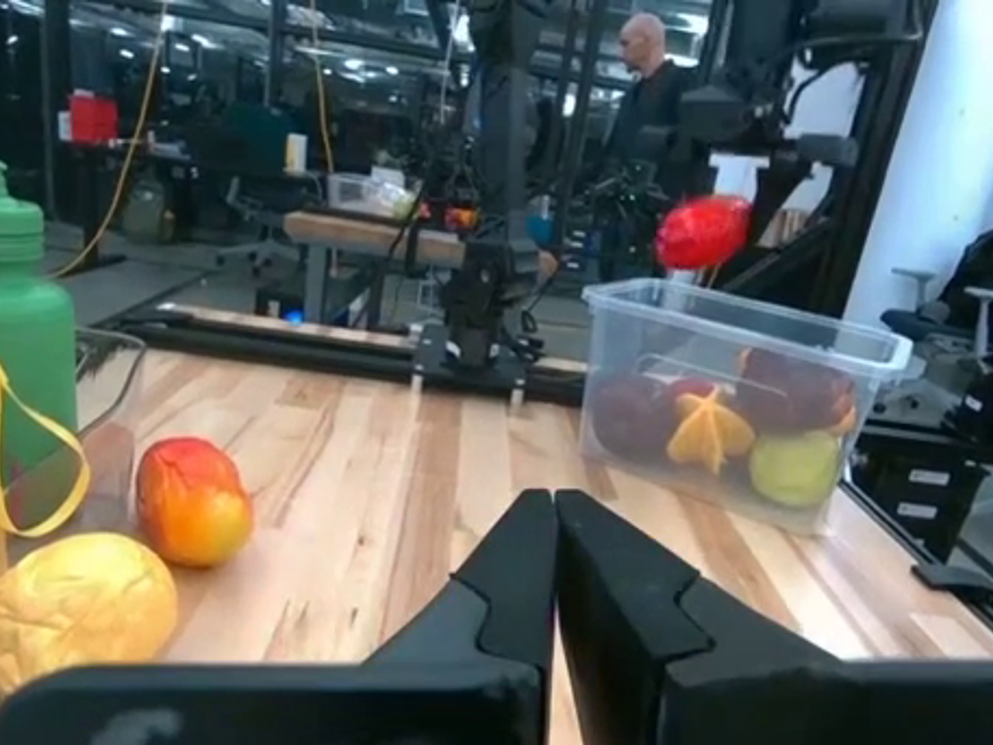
Tell me if the bin at pixel [735, 381] would slide into a 0.09 metres opening without touching the sides.

No

Please give distance of the yellow-green round fruit at pixel [798, 459] from the bin at pixel [735, 381]. I need it in m. Number only.

0.078

